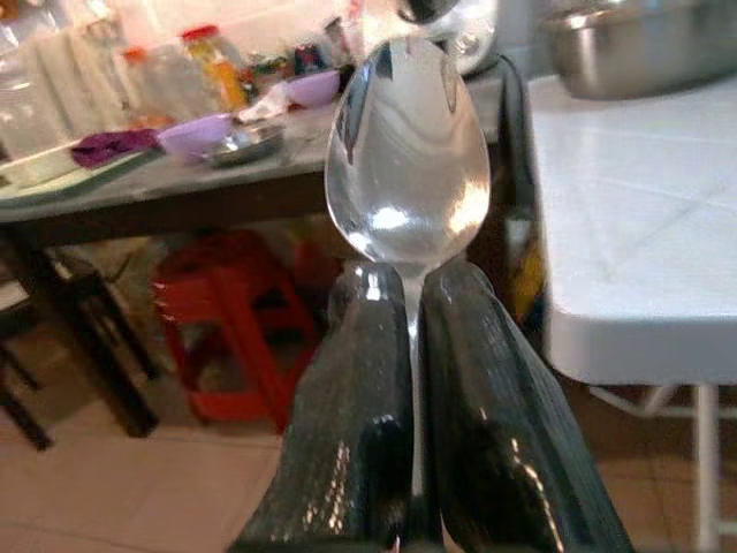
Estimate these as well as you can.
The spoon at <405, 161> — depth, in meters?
Roughly 0.12 meters.
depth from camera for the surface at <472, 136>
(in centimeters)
It's about 12 centimeters away.
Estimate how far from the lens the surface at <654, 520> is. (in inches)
32 inches, roughly.
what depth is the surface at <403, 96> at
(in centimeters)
Roughly 12 centimeters.
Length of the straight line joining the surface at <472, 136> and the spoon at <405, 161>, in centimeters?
Around 2 centimeters.
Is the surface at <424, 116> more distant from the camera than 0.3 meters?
no
